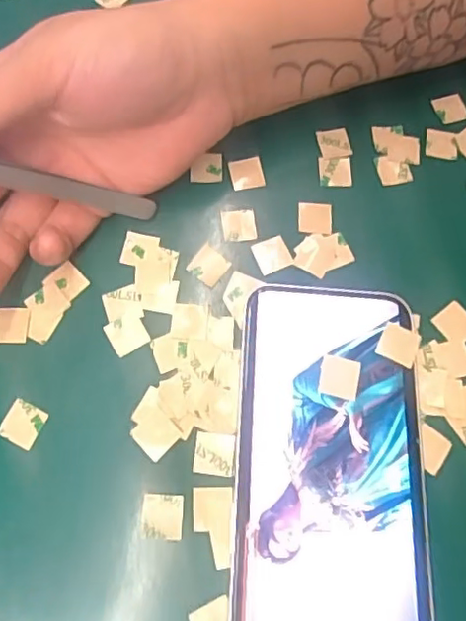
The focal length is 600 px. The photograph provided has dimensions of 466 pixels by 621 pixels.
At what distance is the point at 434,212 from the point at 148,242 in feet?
0.44

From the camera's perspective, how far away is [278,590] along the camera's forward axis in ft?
0.74

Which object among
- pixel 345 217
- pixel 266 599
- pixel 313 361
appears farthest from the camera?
pixel 345 217

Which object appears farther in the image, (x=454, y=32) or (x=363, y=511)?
(x=454, y=32)

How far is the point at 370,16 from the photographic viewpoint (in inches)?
9.37

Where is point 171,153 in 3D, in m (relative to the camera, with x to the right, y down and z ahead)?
(-0.026, -0.066, 0.241)

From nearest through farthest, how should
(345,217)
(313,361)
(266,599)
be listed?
(266,599), (313,361), (345,217)

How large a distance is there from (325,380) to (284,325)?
27mm

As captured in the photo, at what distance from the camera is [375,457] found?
0.24m

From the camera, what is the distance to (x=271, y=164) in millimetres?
280

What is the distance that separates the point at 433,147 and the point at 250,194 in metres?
0.10

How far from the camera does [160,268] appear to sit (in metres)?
0.26

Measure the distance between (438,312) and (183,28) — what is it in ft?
0.53

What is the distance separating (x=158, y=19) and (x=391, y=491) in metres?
0.20

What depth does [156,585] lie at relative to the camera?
23.2cm

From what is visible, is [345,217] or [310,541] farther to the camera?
[345,217]

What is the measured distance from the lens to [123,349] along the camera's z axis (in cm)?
25.3

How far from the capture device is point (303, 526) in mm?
232

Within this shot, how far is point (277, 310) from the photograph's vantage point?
0.26m

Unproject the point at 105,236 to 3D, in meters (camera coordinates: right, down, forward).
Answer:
(-0.058, -0.034, 0.264)

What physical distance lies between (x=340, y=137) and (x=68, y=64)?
14.4 centimetres

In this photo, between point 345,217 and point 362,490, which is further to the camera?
point 345,217

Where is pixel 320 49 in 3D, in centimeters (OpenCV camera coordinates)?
(3.7, -11.0, 23.9)
